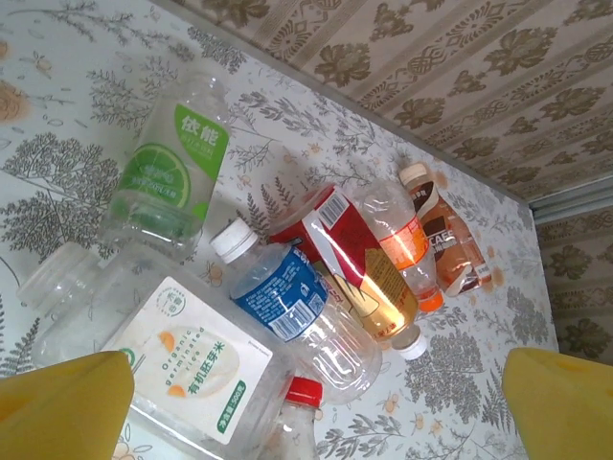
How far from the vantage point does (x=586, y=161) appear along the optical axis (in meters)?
0.62

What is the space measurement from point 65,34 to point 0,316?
0.669ft

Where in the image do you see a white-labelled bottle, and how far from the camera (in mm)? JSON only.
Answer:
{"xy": [182, 358], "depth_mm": 214}

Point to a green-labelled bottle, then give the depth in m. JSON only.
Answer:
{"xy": [168, 172], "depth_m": 0.233}

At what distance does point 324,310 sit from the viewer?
0.908 feet

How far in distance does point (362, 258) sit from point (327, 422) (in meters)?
0.15

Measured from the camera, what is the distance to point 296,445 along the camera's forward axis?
0.29m

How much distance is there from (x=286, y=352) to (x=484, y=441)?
33.8 centimetres

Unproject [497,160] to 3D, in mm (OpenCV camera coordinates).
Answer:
(317, -118, 626)

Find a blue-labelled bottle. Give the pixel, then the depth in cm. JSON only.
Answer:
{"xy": [287, 298], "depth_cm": 25.6}

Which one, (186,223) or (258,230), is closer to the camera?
(186,223)

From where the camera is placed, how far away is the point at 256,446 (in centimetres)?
22.6

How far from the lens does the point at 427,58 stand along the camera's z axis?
42.8cm

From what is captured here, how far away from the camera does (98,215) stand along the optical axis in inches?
10.05

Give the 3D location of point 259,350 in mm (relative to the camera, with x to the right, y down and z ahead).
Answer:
(-33, 78, 242)

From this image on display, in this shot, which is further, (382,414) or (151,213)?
(382,414)

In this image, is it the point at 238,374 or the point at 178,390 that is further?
the point at 238,374

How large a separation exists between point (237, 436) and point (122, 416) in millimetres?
149

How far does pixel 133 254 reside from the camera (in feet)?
0.70

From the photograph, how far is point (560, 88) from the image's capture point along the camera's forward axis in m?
0.47
